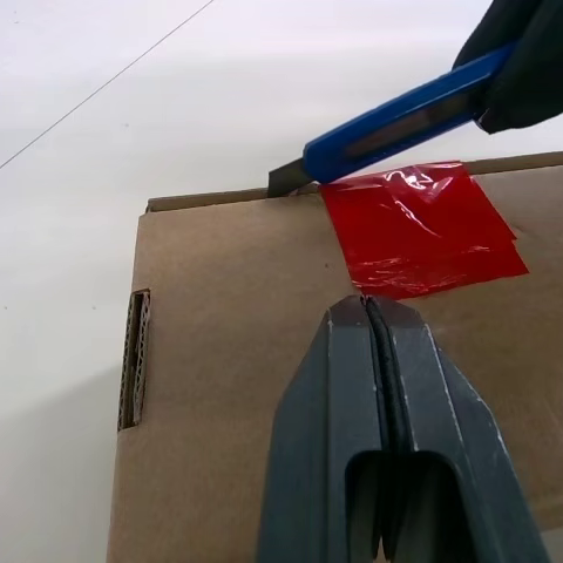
- If the gripper ignored the item closer to the image's top edge, which of the blue cutter or the red tape would it pick?
- The red tape.
- Which vertical line of a 3x3 composition grid lies farther from the blue cutter: left or right?
- Left.
- If this photo were turned upside down, which would then appear higher in it: the blue cutter or the red tape?
- The red tape.
